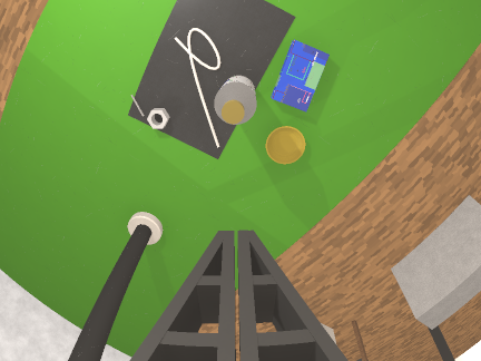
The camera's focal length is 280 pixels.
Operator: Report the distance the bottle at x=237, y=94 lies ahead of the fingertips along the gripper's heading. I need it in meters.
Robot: 0.322
